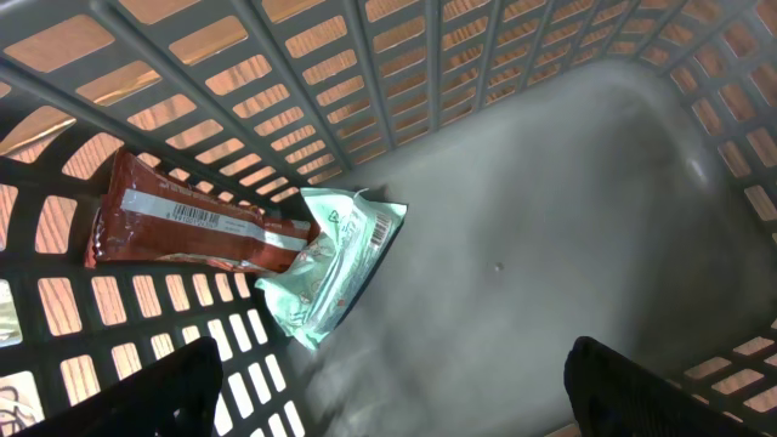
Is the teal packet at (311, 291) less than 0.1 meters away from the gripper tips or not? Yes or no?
No
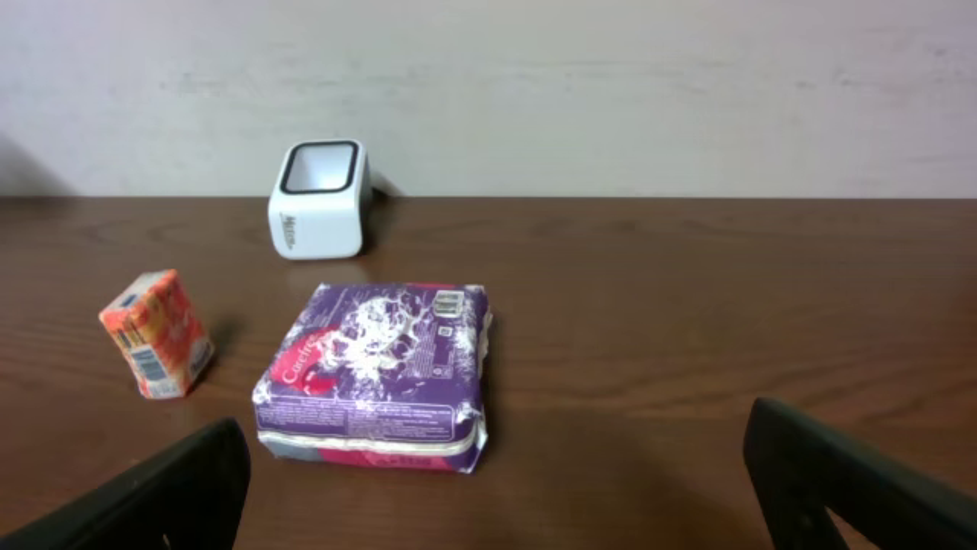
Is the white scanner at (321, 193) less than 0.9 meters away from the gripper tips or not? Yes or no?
Yes
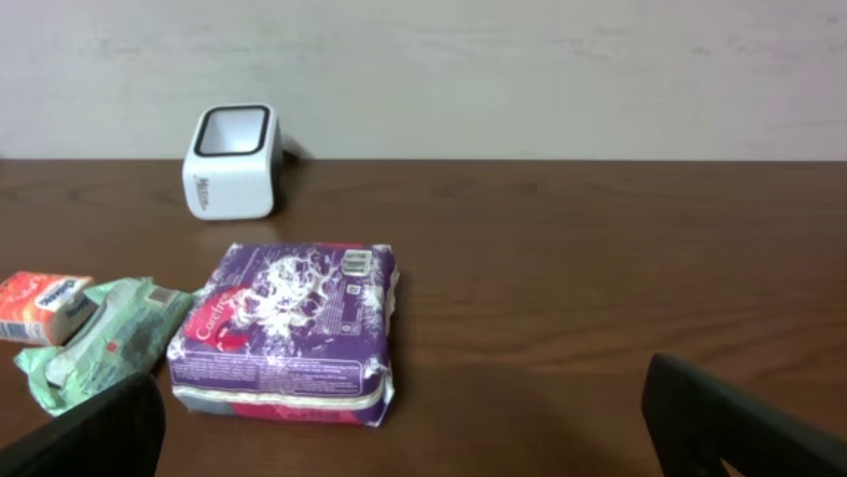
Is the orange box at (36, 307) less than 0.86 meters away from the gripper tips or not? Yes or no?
Yes
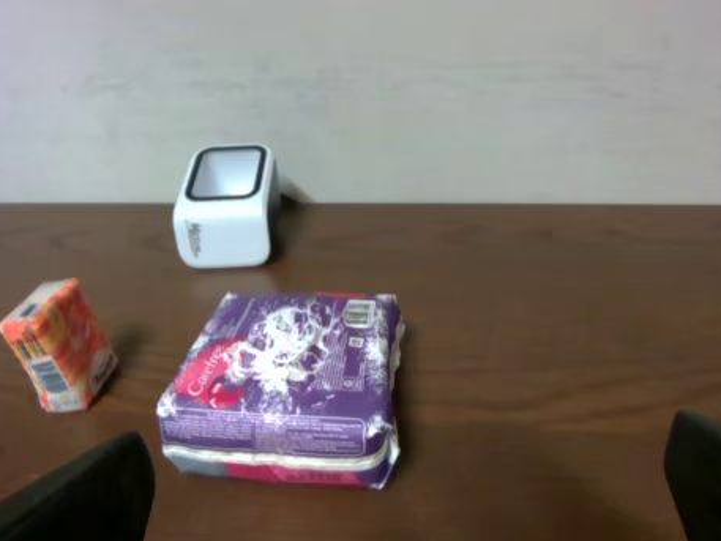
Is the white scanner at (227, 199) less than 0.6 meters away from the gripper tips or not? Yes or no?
Yes
